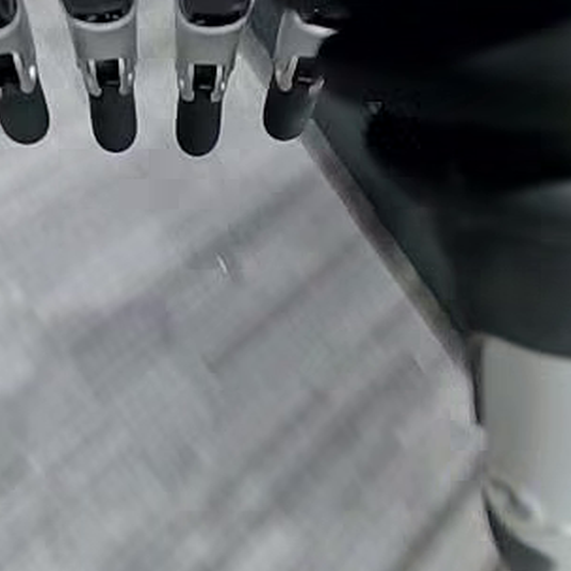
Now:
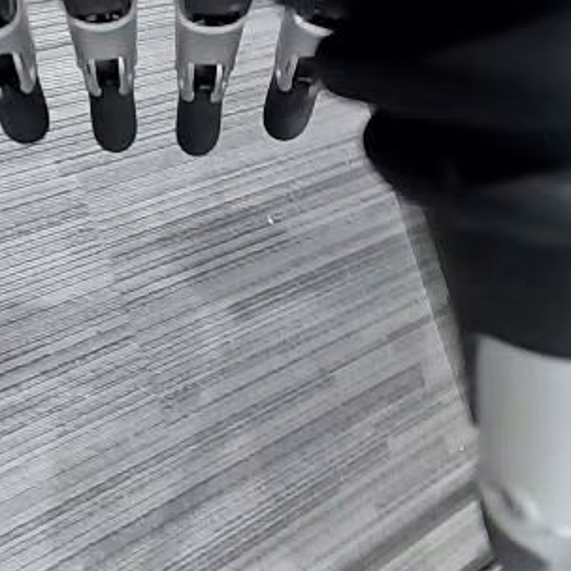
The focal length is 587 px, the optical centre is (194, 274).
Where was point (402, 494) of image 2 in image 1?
[431, 489]
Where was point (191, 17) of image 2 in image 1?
on the gripper
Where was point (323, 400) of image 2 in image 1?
[326, 423]
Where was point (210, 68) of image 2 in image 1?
on the gripper
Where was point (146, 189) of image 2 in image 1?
[88, 273]
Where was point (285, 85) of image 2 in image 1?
on the gripper
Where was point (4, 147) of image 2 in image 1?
out of view
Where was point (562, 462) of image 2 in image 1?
on the gripper
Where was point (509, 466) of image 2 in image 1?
on the gripper
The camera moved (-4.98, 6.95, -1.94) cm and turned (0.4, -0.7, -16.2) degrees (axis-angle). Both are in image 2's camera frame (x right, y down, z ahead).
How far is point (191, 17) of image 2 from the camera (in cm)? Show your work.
Match in image 1: it moves with the camera, so can't triangulate
Estimated depth ≈ 12.8 cm
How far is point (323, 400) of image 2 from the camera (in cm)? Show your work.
Match in image 1: (326, 423)
Lens distortion: small
With the camera's turn undone = (326, 423) rotated by (-0.4, 0.7, 16.2) degrees = (286, 460)
Disparity in y = 460 - 400 = 60 px
Pixels from centre = 460 - 274 = 186 px
Depth = (focal length × move down - pixels from centre × move ahead) / disparity = (587 × 6.95 - 186 × (-1.94)) / 60 = (4079.65 - (-360.84)) / 60 = 4440.49 / 60 = 74.0 cm
